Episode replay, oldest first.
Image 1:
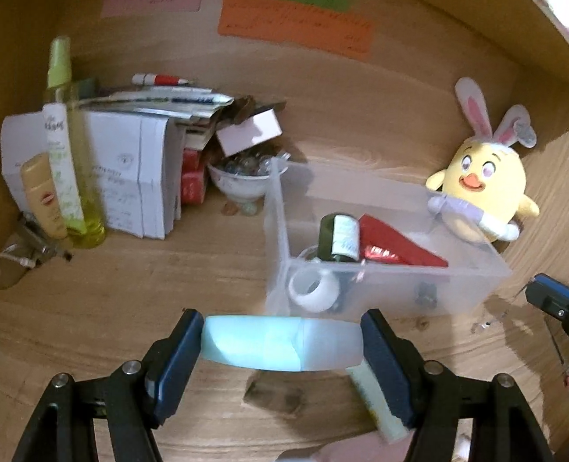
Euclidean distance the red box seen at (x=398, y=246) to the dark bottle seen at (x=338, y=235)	9.1 centimeters
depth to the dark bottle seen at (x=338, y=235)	24.4 centimeters
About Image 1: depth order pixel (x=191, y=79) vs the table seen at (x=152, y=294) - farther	Pixel (x=191, y=79)
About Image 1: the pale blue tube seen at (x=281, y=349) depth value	10.0 centimeters
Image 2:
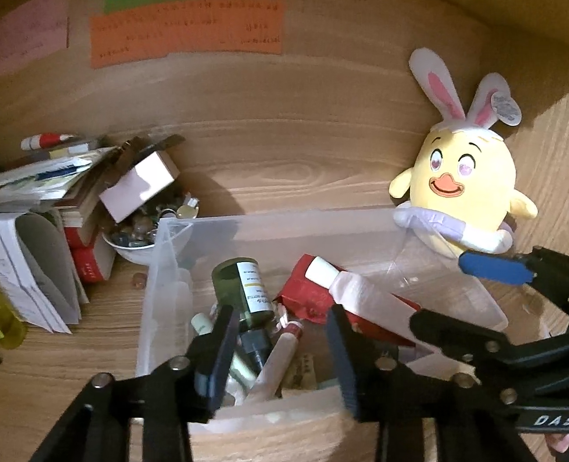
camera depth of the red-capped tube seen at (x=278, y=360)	17.0 centimeters
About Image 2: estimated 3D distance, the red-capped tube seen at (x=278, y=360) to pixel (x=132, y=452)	13.4 centimeters
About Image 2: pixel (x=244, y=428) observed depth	14.5 centimeters
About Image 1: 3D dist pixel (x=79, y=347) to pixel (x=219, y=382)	12.0 centimeters
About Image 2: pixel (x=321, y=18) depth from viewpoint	22.7 centimeters
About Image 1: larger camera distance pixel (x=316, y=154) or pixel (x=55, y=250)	Pixel (x=316, y=154)
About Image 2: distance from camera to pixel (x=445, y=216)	26.2 centimeters
